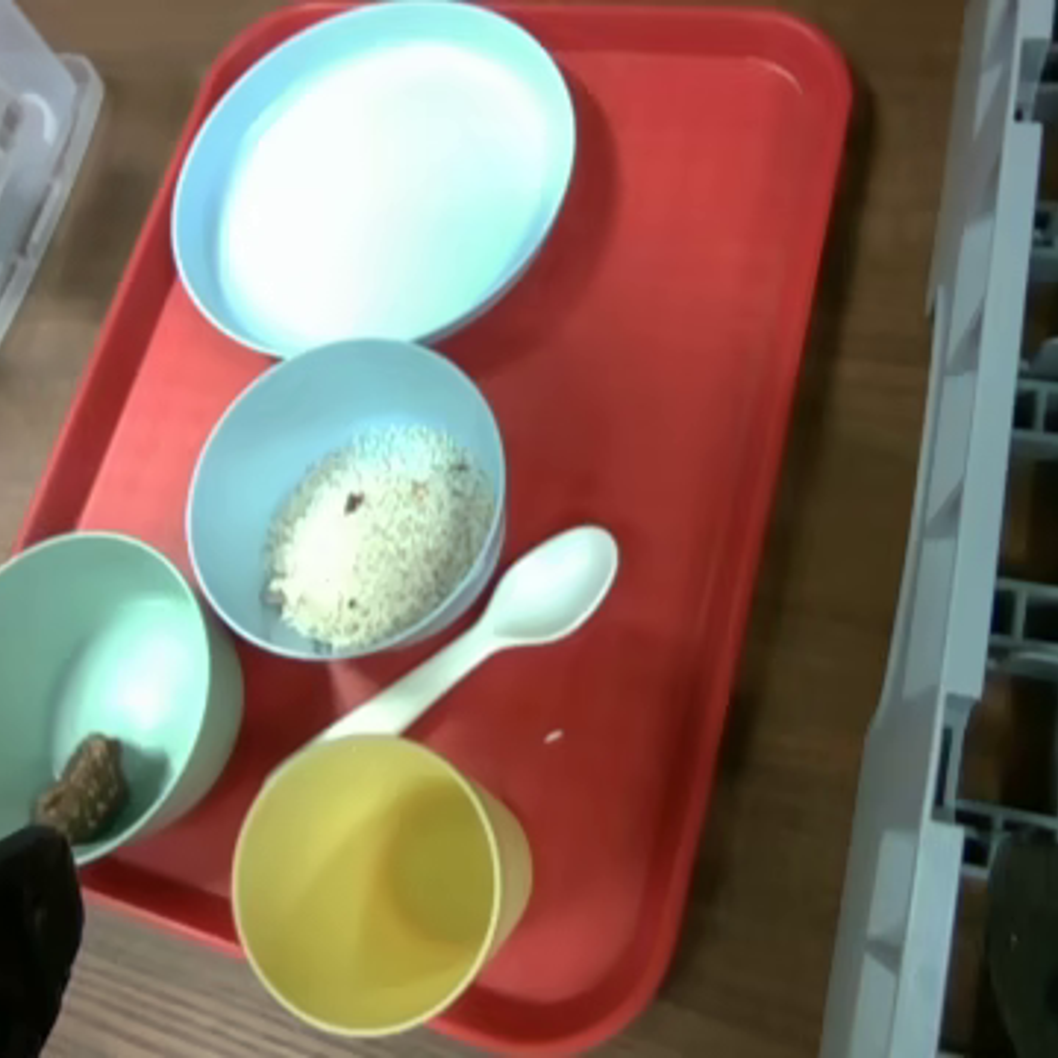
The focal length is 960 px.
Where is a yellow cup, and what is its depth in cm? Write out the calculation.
Location: (380, 856)
Edge pixels: (280, 998), (455, 770)
Apparent size = sqrt((455 - 280)^2 + (998 - 770)^2) = 287 px
Actual size: about 8.8 cm
Depth = focal length * actual size / apparent size = 960 * 8.8 / 287 = 29.4 cm
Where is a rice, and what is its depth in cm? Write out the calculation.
Location: (380, 527)
Edge pixels: (288, 623), (463, 449)
Apparent size = sqrt((463 - 288)^2 + (623 - 449)^2) = 247 px
Actual size: about 9.2 cm
Depth = focal length * actual size / apparent size = 960 * 9.2 / 247 = 35.8 cm
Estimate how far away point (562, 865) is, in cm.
32.2
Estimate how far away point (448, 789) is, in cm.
31.9
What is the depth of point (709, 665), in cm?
32.5
